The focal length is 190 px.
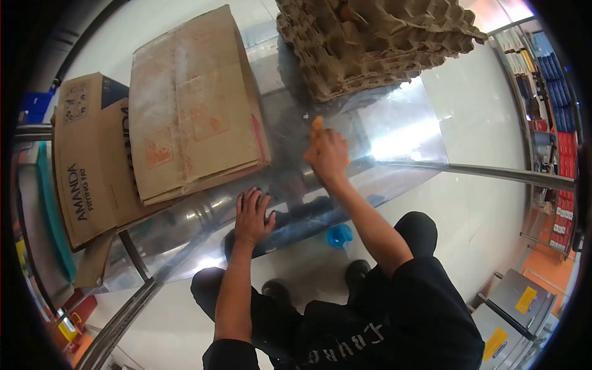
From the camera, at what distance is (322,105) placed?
441mm

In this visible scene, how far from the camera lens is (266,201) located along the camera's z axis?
453 millimetres

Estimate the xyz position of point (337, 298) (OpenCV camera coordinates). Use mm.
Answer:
(150, 442, 654)

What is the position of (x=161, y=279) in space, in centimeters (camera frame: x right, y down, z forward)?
(-50.5, 33.2, 48.4)

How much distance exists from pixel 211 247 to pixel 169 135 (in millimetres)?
914

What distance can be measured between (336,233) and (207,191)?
39.97 inches

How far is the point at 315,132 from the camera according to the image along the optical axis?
431mm

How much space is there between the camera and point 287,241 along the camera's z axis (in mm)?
516

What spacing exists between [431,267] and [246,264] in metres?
0.36

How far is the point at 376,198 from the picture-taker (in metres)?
0.49

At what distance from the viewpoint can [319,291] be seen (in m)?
0.66

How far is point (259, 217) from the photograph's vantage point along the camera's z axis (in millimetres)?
447

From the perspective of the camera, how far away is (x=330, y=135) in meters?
0.41

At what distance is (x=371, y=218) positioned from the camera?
0.35 m

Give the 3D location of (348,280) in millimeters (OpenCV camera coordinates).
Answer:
(187, 359, 653)
